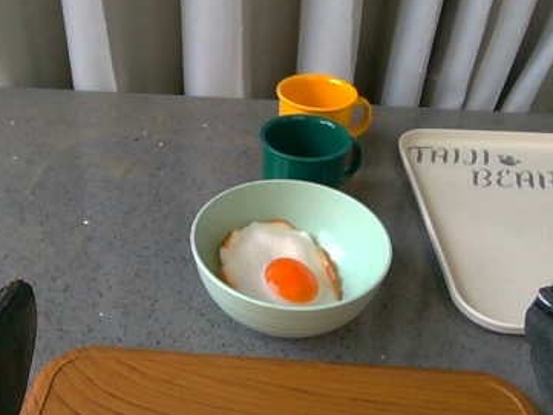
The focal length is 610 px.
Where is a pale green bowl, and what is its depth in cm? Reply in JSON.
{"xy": [342, 225], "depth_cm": 44.3}
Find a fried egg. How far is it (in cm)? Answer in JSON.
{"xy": [274, 264], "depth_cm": 41.8}
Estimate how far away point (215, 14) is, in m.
0.638
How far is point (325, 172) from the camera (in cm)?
47.6
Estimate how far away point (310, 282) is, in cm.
41.1
